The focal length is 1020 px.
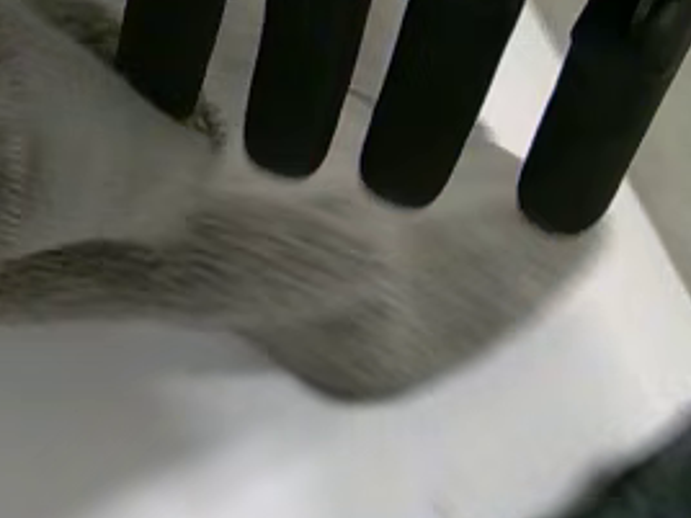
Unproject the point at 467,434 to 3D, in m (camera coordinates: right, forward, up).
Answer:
(0.038, 0.330, -0.056)

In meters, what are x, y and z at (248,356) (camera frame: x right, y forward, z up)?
(-0.025, 0.257, -0.025)

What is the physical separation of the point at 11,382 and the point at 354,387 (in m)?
0.117

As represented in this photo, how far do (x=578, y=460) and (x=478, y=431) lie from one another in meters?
0.072

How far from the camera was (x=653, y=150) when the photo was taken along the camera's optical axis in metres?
0.645

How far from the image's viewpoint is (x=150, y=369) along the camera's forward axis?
22.6 cm

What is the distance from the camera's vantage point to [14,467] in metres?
0.183

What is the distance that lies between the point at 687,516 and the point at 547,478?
121mm

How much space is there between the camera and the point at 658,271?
611 mm

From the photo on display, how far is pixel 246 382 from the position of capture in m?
0.252

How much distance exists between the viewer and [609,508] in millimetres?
214

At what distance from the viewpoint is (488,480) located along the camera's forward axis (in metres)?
0.326

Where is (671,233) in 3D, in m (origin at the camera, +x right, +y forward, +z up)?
(0.190, 0.645, 0.013)

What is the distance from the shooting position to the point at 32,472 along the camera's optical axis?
0.186 metres

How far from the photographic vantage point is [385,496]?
277 mm

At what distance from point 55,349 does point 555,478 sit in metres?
0.216
